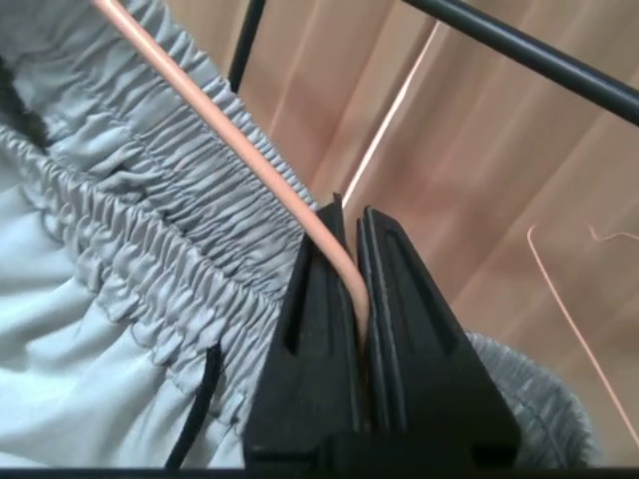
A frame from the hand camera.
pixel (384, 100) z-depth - 0.681 m.
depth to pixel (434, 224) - 0.712 m.
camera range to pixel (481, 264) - 0.695 m.
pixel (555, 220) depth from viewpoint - 0.619 m.
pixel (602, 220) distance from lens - 0.587 m.
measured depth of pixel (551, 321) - 0.674 m.
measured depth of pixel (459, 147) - 0.646 m.
